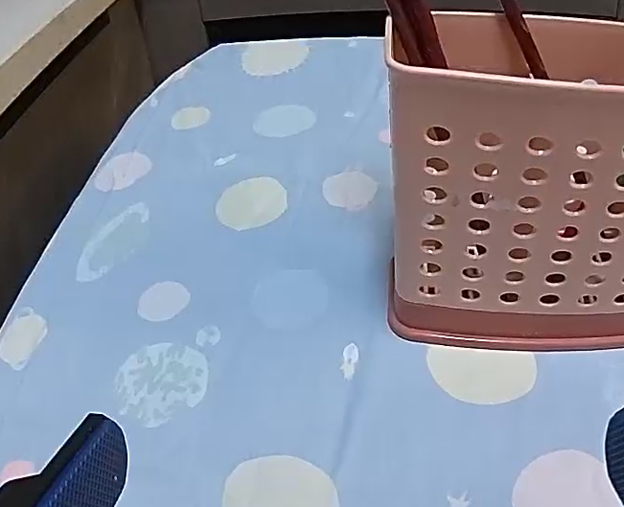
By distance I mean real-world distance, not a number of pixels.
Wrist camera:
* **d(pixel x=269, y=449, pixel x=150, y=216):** 7.5 in.
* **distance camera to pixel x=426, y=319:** 11.3 in.
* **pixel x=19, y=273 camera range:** 21.9 in.
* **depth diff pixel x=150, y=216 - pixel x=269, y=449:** 5.0 in.
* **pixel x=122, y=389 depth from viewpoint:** 11.3 in.
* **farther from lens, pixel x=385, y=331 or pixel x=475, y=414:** Pixel x=385, y=331.
